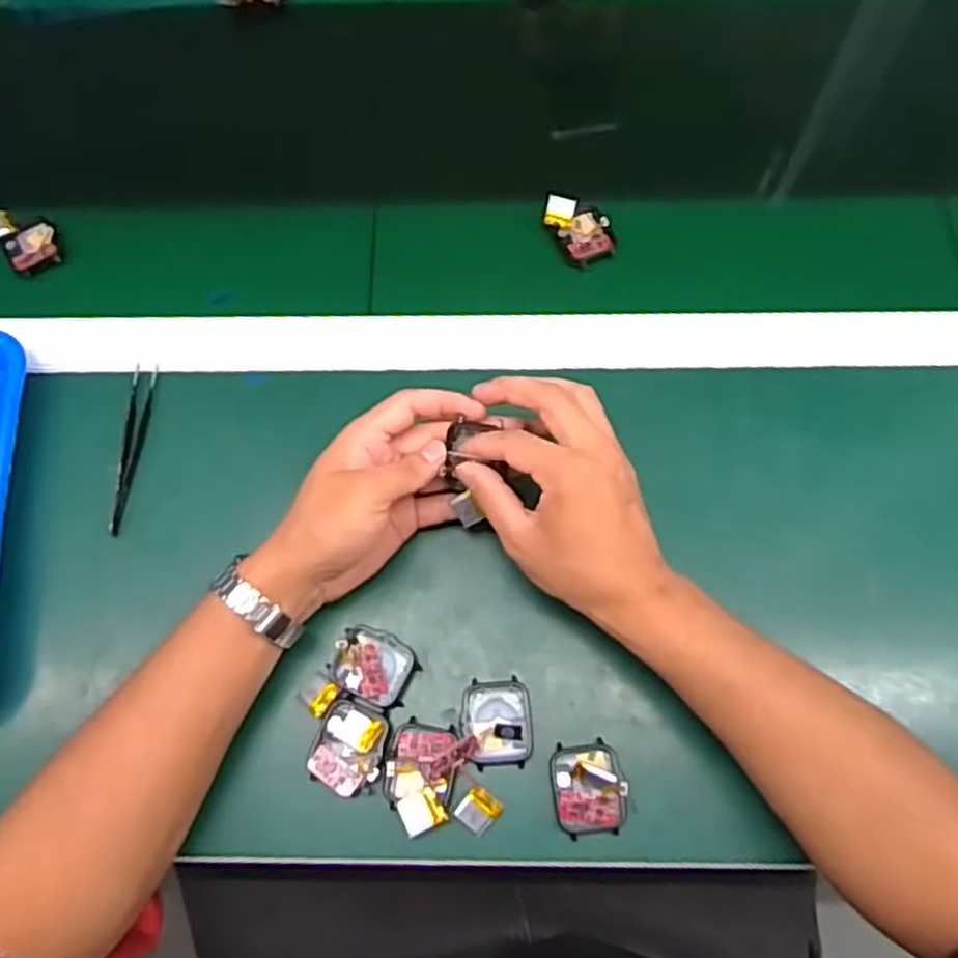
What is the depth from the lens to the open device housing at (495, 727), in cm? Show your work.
Edge pixels: (494, 681), (494, 766)
True size parallel to the image plane ≈ 4.9 cm
Apparent size = 766 − 681 = 85 px
Focal length ≈ 790 px
Depth = focal length × true size ÷ apparent size = 790 × 4.9 ÷ 85 = 45.5 cm
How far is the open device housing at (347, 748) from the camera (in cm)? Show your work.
Edge pixels: (366, 706), (333, 793)
True size parallel to the image plane ≈ 5.2 cm
Apparent size = √((366 − 333)² + (793 − 706)²) = 93 px
Depth = focal length × true size ÷ apparent size = 790 × 5.2 ÷ 93 = 44.2 cm
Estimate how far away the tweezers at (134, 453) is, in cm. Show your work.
Edge pixels: (148, 374), (116, 536)
True size parallel to the image plane ≈ 10.7 cm
Apparent size = √((148 − 116)² + (536 − 374)²) = 165 px
Depth = focal length × true size ÷ apparent size = 790 × 10.7 ÷ 165 = 51.2 cm
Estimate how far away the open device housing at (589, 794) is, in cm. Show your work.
Edge pixels: (599, 738), (599, 833)
True size parallel to the image plane ≈ 5.2 cm
Apparent size = 833 − 738 = 95 px
Depth = focal length × true size ÷ apparent size = 790 × 5.2 ÷ 95 = 43.2 cm
